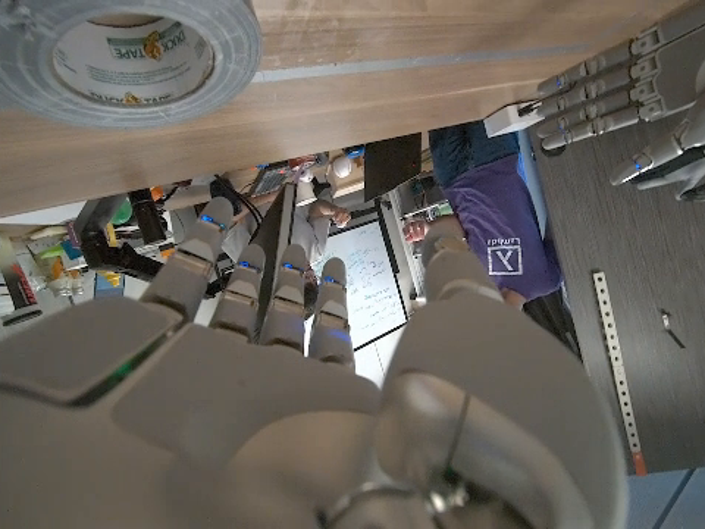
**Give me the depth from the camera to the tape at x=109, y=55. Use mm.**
202

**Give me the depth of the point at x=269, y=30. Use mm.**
260

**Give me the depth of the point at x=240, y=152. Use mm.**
474

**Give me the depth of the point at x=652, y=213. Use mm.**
1042

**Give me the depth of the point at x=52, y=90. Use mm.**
170

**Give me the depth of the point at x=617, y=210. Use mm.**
1063

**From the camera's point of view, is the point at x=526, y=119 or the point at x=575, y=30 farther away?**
point at x=526, y=119

